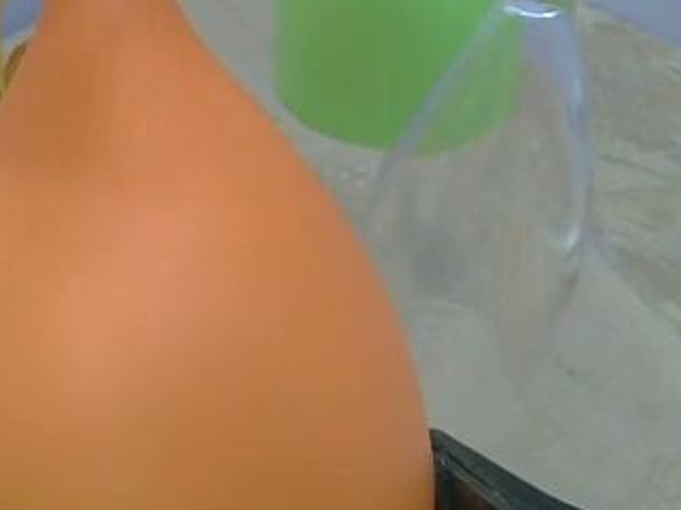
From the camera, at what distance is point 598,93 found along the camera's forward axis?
581 mm

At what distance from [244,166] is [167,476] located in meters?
0.032

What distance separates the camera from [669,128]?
1.831 ft

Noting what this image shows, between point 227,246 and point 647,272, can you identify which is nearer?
point 227,246

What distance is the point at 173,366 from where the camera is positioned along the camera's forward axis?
0.087 m

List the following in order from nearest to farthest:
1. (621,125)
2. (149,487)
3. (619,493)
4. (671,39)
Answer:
1. (149,487)
2. (619,493)
3. (621,125)
4. (671,39)

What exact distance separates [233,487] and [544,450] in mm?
349

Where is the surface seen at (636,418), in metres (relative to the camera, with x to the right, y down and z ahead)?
(0.125, 0.071, 0.430)

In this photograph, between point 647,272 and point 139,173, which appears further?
point 647,272

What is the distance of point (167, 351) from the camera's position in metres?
0.087

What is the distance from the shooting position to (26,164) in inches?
3.58

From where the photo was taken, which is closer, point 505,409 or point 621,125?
point 505,409

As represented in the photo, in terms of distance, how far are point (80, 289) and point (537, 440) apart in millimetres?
361

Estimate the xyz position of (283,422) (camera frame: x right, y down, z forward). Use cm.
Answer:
(-0.6, 1.6, 9.2)

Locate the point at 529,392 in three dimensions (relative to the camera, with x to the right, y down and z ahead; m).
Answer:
(0.082, 0.062, 0.439)

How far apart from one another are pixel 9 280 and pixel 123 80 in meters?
0.023

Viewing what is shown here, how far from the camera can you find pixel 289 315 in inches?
3.73

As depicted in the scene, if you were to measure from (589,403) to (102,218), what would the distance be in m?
0.377

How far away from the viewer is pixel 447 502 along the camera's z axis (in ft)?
0.387

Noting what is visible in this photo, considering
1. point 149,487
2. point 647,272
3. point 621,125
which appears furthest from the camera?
point 621,125

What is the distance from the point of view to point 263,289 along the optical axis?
93 millimetres

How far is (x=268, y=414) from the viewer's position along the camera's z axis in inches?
3.60

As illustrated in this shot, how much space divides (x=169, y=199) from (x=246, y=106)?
17 mm
